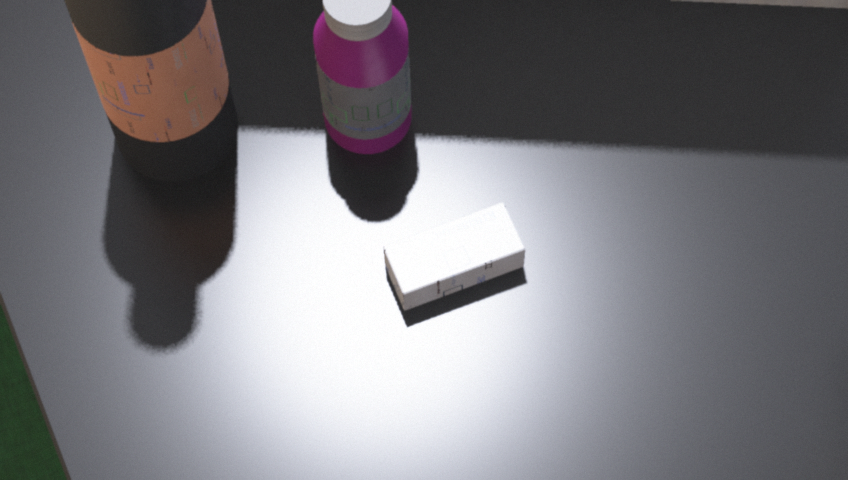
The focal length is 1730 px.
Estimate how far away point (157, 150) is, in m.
0.808
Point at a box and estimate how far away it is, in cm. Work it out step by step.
Position in the image: (454, 256)
Edge pixels: (391, 279), (517, 232)
Span in the image = √((517 - 391)² + (279 - 232)²) = 134 px
Real span ≈ 6.2 cm
Distance = focal length · real span / span in the image = 1730 · 6.2 / 134 = 80.0 cm
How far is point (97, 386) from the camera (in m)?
0.791
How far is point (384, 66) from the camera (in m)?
0.774
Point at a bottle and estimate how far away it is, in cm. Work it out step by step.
Position in the image: (363, 73)
Edge pixels: (318, 78), (409, 74)
Span in the image = √((409 - 318)² + (78 - 74)²) = 91 px
Real span ≈ 4.2 cm
Distance = focal length · real span / span in the image = 1730 · 4.2 / 91 = 79.8 cm
